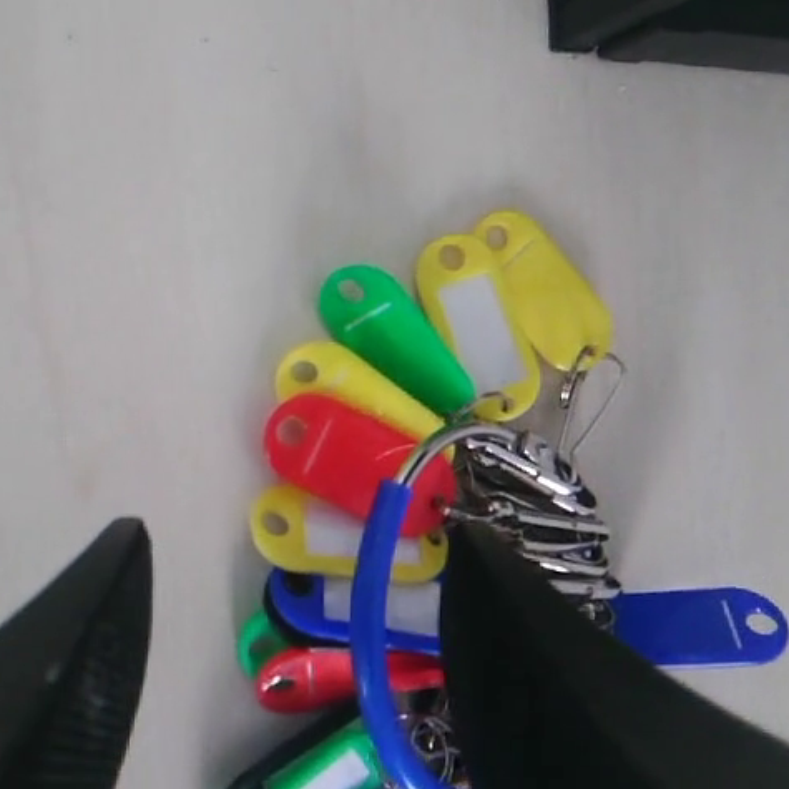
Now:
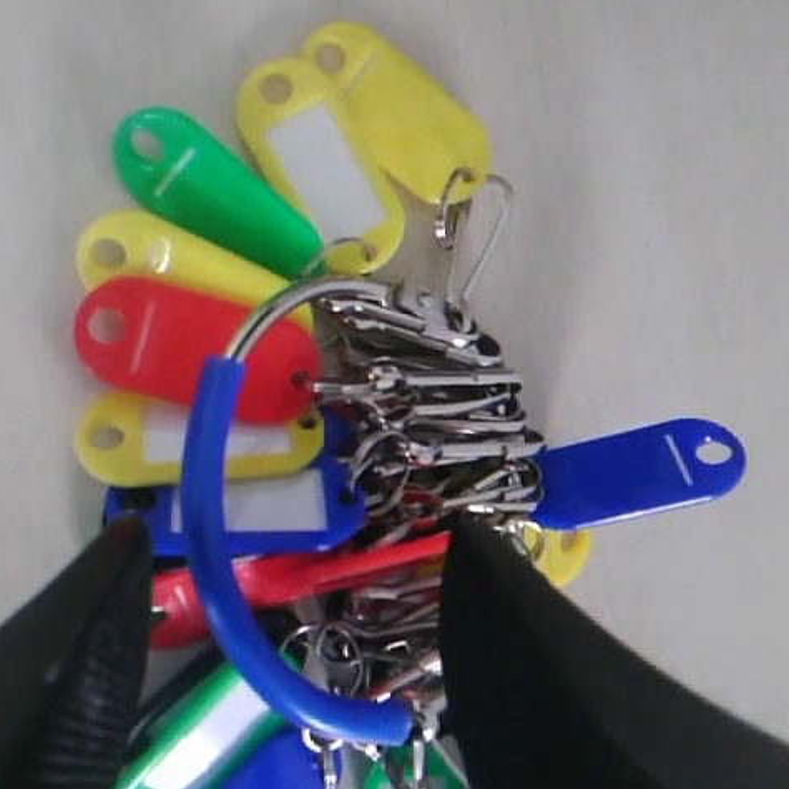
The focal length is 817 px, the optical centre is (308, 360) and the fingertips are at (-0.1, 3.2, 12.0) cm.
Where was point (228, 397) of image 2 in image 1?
[397, 518]
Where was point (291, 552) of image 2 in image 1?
[413, 651]
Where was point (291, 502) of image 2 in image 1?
[416, 608]
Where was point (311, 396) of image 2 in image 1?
[442, 518]
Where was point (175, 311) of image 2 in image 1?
[346, 428]
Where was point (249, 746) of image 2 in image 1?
out of view
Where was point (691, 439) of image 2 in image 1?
[744, 607]
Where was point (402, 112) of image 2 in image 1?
[548, 291]
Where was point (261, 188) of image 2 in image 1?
[431, 338]
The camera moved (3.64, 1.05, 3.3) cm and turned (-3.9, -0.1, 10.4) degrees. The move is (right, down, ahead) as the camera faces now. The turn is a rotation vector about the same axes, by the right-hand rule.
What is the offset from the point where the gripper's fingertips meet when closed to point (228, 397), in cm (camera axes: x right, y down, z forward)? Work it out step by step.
In image 1: (397, 518)
Lens distortion: small
With the camera's turn undone = (397, 518) rotated by (3.9, 0.1, -10.4) degrees = (419, 443)
Disparity in x = 419 - 228 = 191 px
Pixels from centre = 419 - 308 = 111 px
Depth = (focal length * move right - pixels from centre * move ahead) / disparity = (817 * 3.64 - 111 * 3.3) / 191 = (2973.88 - 366.3) / 191 = 2607.58 / 191 = 13.7 cm
Right of the camera = (x - centre x) * depth / focal length = (228 - 308) * 13.7 / 817 = -1.3 cm
Down from the camera = (y - centre y) * depth / focal length = (397 - 360) * 13.7 / 817 = 0.6 cm
From the fingertips = (right, down, depth) - fingertips = (-1.3, 0.6, 13.7) - (-0.1, 3.2, 12.0) = (-1.2, -2.6, 1.7) cm
Between the fingers? no
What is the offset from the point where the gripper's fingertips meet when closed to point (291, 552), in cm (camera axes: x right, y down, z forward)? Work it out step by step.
In image 1: (413, 651)
Lens distortion: small
With the camera's turn undone = (413, 651) rotated by (3.9, 0.1, -10.4) degrees = (457, 567)
Disparity in x = 457 - 291 = 166 px
Pixels from centre = 457 - 308 = 149 px
Depth = (focal length * move right - pixels from centre * move ahead) / disparity = (817 * 3.64 - 149 * 3.3) / 166 = (2973.88 - 491.7) / 166 = 2482.18 / 166 = 15.0 cm
Right of the camera = (x - centre x) * depth / focal length = (291 - 308) * 15.0 / 817 = -0.3 cm
Down from the camera = (y - centre y) * depth / focal length = (552 - 360) * 15.0 / 817 = 3.5 cm
From the fingertips = (right, down, depth) - fingertips = (-0.3, 3.5, 15.0) - (-0.1, 3.2, 12.0) = (-0.2, 0.3, 3.0) cm
Between the fingers? no
